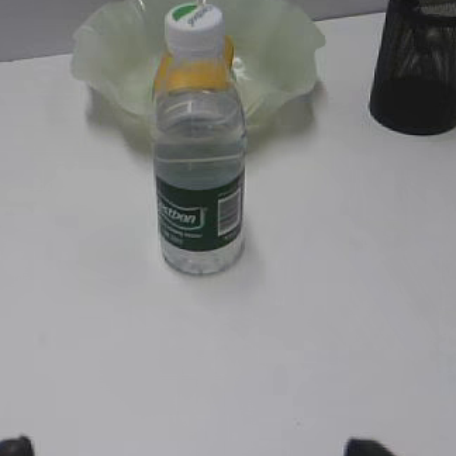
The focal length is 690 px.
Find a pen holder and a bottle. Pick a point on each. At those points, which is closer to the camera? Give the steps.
Pen holder: at (437, 28), depth ≈ 51.6 cm
Bottle: at (201, 141), depth ≈ 40.1 cm
Compare the depths: 40.1 < 51.6
Closer: bottle
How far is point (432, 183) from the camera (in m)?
0.534
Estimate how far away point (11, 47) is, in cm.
67.2
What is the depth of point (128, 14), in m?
0.630
